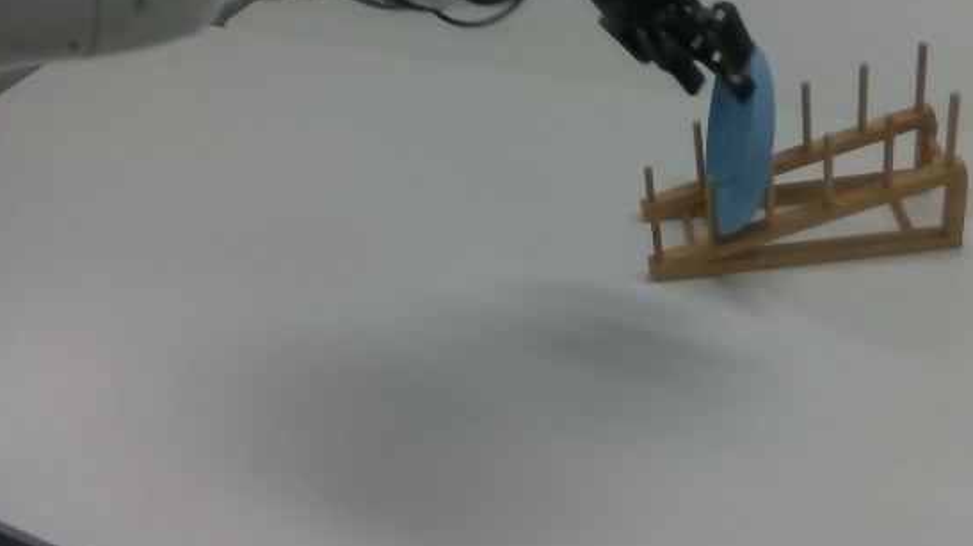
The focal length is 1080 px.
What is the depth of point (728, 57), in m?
0.838
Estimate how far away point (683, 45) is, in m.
0.851
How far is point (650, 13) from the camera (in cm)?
82.1
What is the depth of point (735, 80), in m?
0.876
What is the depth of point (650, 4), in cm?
81.6
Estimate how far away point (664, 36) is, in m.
0.852
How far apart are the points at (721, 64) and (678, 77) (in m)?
0.070
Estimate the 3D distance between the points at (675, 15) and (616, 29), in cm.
8.7
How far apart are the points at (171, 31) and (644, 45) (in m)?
0.419
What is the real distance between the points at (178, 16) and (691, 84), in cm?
48.3
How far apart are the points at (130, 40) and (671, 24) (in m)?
0.422
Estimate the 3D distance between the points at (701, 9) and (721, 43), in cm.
3.0
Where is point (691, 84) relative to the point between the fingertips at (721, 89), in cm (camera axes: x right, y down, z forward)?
-2.4, -0.5, 1.5
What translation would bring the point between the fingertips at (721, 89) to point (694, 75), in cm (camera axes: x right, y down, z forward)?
-2.1, -1.3, 1.7
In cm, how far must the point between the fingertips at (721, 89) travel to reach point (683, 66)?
3.8
